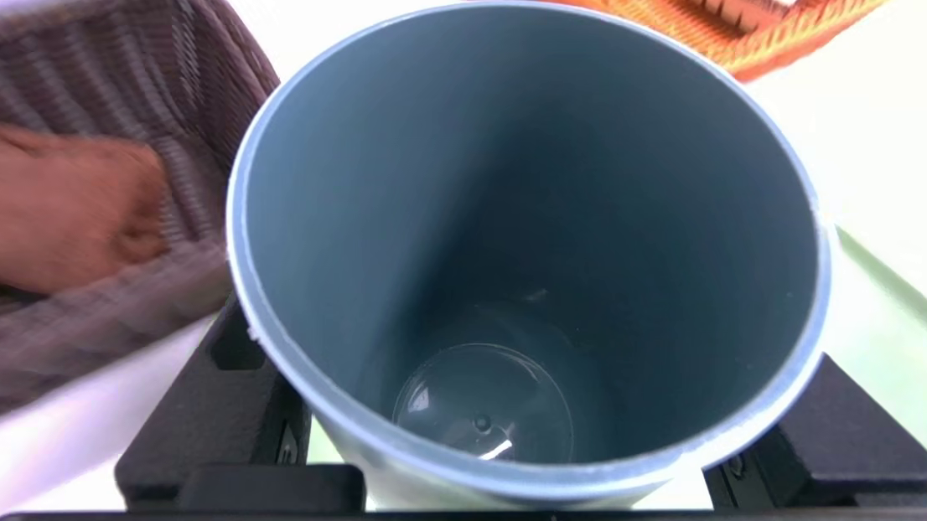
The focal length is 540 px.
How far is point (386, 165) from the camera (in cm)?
11.2
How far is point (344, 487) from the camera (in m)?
0.067
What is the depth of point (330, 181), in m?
0.100
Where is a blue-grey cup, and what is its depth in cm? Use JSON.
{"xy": [525, 254], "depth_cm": 14.3}
